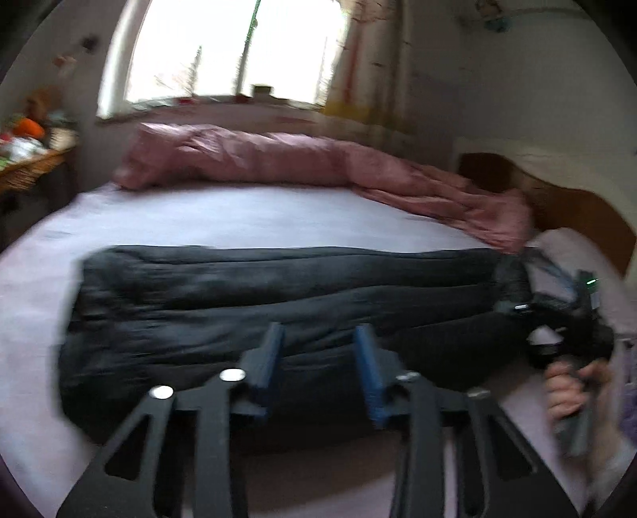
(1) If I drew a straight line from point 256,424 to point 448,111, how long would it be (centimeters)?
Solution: 185.2
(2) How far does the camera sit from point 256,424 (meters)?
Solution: 0.063
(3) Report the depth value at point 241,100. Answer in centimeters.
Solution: 97.6
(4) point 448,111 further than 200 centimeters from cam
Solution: no
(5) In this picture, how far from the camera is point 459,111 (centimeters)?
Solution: 124.3
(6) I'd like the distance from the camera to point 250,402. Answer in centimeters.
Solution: 6.7
